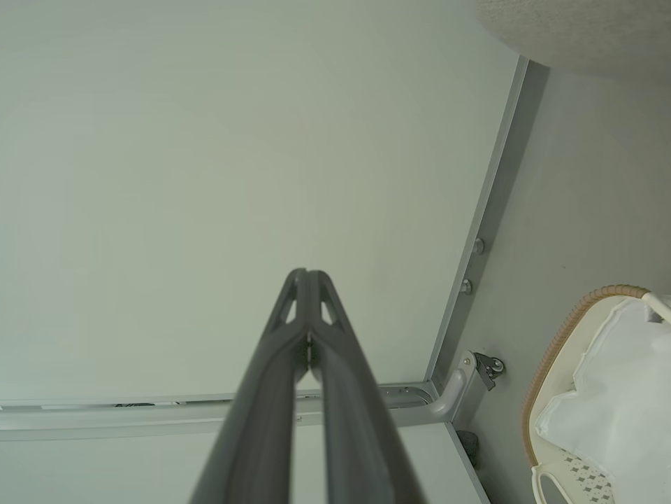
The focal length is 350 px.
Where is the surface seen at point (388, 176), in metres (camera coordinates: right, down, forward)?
(0.098, -0.138, 0.648)

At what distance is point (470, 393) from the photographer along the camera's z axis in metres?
0.867

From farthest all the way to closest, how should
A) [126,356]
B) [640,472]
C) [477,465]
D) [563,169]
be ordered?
1. [477,465]
2. [126,356]
3. [563,169]
4. [640,472]

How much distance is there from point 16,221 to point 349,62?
0.636 metres

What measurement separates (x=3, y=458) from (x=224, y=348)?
20.00 inches

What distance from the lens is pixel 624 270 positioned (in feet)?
1.654

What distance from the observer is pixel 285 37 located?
50.9cm

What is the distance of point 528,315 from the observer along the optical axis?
685 mm

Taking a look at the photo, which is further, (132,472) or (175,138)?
(132,472)

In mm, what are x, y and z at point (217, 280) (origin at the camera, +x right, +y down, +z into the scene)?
(-244, 60, 687)

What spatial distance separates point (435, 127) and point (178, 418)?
32.51 inches

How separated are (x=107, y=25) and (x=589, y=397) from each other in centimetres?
81.8

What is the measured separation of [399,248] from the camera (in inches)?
28.74

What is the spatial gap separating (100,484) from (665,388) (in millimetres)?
906

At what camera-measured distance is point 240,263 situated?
0.680 meters

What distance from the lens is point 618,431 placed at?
1.443ft

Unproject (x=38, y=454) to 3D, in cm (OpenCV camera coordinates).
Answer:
(-62.8, 43.2, 64.1)

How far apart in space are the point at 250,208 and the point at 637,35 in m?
0.544

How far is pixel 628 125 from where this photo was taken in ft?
1.615

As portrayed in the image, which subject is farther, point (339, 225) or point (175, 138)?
point (339, 225)

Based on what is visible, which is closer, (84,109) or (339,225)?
(84,109)

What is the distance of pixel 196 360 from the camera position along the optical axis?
2.549 feet

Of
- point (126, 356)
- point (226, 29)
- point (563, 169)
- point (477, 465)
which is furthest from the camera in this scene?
point (477, 465)
